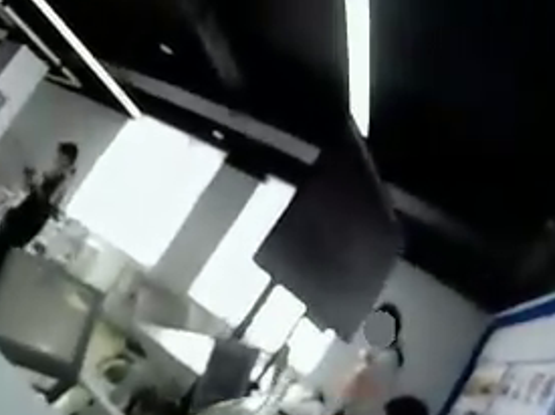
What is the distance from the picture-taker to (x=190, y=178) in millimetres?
5256

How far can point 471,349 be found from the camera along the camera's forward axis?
155.78 inches

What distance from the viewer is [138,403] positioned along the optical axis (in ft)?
6.761

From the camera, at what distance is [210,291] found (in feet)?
15.328

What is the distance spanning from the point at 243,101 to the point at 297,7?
1721mm

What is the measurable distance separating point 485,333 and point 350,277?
367.9 centimetres

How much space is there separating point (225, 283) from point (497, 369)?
2.993 metres

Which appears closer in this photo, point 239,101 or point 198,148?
point 239,101

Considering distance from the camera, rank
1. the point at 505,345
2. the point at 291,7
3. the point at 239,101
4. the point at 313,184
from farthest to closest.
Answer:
the point at 239,101 → the point at 505,345 → the point at 291,7 → the point at 313,184

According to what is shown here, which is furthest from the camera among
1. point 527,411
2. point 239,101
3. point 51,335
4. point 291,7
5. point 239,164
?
point 239,164

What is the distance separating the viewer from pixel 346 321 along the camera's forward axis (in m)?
1.136

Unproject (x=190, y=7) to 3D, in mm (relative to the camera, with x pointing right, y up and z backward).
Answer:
(-663, 1665, -3199)

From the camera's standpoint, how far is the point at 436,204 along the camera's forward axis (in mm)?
3689

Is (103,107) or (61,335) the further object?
(103,107)

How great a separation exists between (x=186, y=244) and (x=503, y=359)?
3607 millimetres

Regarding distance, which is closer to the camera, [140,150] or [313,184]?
[313,184]

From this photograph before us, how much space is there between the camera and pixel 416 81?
266.2 centimetres

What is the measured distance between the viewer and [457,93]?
2.536 m

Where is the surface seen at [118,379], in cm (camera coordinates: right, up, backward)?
(-88.5, -98.3, -216.6)

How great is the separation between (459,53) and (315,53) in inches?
46.08

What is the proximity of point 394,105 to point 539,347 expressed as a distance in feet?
6.691

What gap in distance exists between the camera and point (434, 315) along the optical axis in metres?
4.188

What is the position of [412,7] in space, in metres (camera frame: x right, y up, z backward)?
(0.786, 1.113, -2.123)
